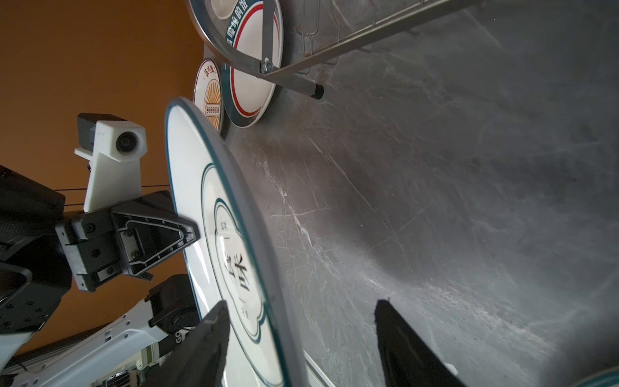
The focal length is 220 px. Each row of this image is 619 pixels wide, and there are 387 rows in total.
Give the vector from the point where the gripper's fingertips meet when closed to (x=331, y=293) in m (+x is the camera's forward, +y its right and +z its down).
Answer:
(0.178, 0.038, 0.074)

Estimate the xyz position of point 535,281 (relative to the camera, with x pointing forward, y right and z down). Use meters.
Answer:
(0.140, 0.150, 0.056)

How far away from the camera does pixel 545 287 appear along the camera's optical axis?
0.448ft

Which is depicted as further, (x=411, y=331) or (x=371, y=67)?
(x=371, y=67)

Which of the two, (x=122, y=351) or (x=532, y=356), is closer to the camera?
(x=532, y=356)

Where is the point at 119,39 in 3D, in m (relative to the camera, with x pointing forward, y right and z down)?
(0.512, -0.433, -0.327)

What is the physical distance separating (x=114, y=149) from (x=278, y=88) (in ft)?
0.72

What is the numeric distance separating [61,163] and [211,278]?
586 mm

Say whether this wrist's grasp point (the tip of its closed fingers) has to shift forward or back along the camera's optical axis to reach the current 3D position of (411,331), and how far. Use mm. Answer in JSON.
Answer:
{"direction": "back", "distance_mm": 21}

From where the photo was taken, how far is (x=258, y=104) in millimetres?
365

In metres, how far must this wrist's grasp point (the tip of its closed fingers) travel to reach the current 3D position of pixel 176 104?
0.13

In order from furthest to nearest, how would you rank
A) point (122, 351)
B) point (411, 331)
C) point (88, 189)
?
point (122, 351), point (88, 189), point (411, 331)

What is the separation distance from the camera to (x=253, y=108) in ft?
1.24

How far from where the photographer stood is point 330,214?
26.7 centimetres

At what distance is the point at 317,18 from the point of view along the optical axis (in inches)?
10.52

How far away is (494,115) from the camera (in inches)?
5.93

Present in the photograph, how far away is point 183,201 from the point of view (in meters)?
0.20

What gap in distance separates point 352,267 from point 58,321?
788mm

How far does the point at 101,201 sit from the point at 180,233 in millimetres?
83

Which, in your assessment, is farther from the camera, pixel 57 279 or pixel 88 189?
pixel 57 279

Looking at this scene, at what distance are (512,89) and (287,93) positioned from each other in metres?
0.25

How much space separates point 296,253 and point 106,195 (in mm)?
227

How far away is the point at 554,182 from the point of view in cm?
13.2

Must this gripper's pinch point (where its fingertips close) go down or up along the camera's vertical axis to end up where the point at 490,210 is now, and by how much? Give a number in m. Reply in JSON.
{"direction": "up", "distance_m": 0.035}

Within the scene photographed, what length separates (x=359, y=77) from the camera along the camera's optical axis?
0.23m

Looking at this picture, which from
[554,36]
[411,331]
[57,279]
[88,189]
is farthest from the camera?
[57,279]

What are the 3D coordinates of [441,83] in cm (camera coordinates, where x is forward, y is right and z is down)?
(17.3, 11.1, -7.8)
